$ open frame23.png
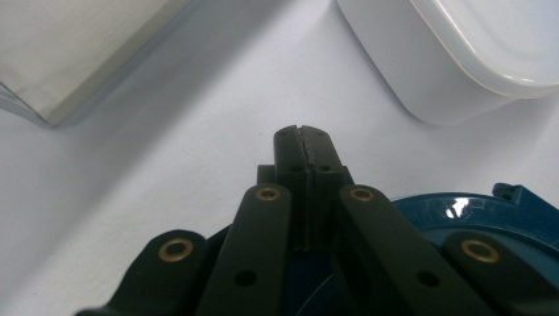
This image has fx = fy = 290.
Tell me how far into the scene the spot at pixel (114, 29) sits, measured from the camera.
14.7 cm
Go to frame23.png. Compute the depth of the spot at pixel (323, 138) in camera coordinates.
10.6 cm
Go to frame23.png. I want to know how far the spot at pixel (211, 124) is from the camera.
15.7 cm
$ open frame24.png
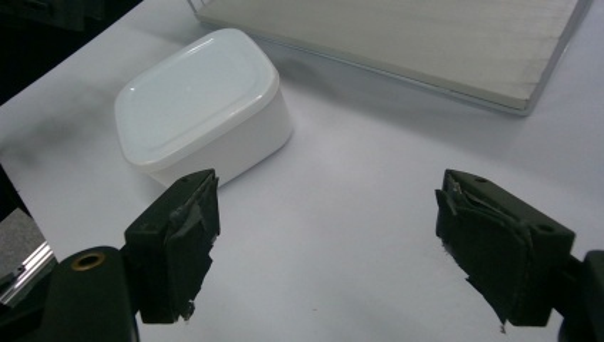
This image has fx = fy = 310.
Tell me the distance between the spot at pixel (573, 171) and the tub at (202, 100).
24.8 cm
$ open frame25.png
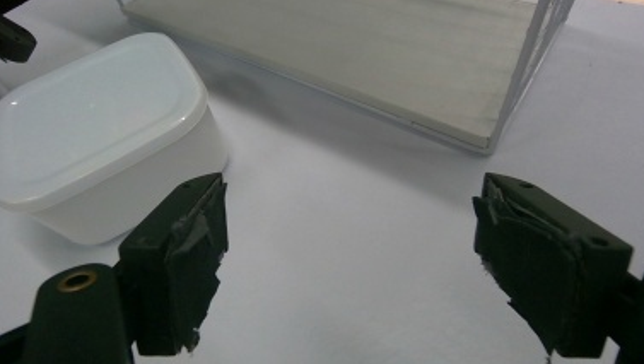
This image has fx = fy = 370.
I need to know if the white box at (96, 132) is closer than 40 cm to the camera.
Yes
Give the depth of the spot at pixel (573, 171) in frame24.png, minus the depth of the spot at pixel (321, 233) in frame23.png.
10.7 cm
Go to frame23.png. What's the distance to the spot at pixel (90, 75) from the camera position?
14.2 cm
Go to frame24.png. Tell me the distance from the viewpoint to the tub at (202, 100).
22.3 cm
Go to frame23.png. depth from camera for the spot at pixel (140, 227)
14.3 cm
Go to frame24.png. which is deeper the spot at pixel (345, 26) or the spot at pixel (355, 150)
The spot at pixel (345, 26)
